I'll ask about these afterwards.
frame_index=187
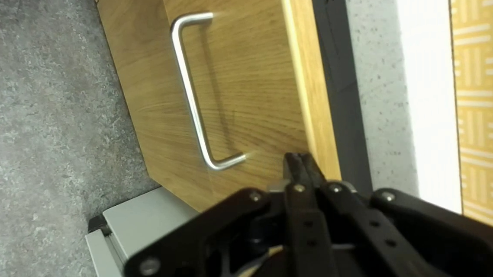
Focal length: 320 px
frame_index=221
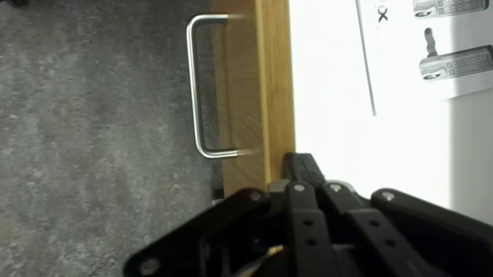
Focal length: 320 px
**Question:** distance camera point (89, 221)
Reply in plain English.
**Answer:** The camera sees point (89, 221) at a depth of 0.950 meters.

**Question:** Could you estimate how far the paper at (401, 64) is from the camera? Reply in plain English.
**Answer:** Relative to the camera, the paper at (401, 64) sits at a depth of 0.284 meters.

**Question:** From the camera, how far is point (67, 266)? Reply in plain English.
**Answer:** From where the picture was taken, point (67, 266) is about 0.954 meters away.

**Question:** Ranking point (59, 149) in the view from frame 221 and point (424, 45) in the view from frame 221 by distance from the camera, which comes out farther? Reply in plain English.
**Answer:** Of point (59, 149) in the view from frame 221 and point (424, 45) in the view from frame 221, the more remote from the camera is point (59, 149) in the view from frame 221.

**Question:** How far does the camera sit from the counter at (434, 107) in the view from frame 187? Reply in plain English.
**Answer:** The counter at (434, 107) in the view from frame 187 sits 0.156 meters from the camera.

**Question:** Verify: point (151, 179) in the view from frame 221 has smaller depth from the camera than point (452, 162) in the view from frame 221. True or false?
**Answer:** false

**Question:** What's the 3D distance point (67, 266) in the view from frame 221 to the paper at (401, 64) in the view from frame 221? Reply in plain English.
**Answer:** Point (67, 266) in the view from frame 221 and the paper at (401, 64) in the view from frame 221 sit about 1.056 meters from each other.

